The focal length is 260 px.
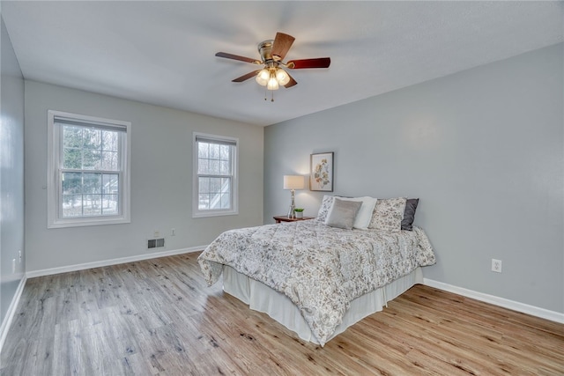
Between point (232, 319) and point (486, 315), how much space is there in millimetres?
2371

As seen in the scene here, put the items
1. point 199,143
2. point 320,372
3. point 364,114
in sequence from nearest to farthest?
point 320,372 → point 364,114 → point 199,143

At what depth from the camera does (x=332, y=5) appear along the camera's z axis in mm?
1887

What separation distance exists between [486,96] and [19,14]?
4.24 m

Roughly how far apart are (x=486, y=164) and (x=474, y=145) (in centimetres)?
23

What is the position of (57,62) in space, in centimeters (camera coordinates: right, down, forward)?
(-239, -133, 281)

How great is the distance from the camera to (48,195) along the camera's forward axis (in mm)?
3422

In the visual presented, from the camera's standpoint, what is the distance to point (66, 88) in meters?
3.54

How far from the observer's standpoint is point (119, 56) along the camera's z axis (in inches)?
104

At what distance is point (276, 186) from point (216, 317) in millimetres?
3304

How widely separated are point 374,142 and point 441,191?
1.10 meters

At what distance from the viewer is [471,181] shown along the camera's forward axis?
287 cm

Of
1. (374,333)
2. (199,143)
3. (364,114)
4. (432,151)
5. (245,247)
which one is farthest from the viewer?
(199,143)

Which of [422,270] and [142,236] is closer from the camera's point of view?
[422,270]

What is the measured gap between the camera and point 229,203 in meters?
5.32

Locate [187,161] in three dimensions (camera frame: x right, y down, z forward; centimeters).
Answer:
(-167, -47, 465)

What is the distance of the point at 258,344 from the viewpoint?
202cm

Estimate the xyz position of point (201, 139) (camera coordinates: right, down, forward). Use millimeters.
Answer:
(-1478, -888, 4832)

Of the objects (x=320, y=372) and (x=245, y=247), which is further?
(x=245, y=247)

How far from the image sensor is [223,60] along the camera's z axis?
268 centimetres

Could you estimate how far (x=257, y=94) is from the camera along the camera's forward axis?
3.71 meters

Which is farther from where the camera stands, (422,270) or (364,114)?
(364,114)

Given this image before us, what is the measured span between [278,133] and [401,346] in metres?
4.24
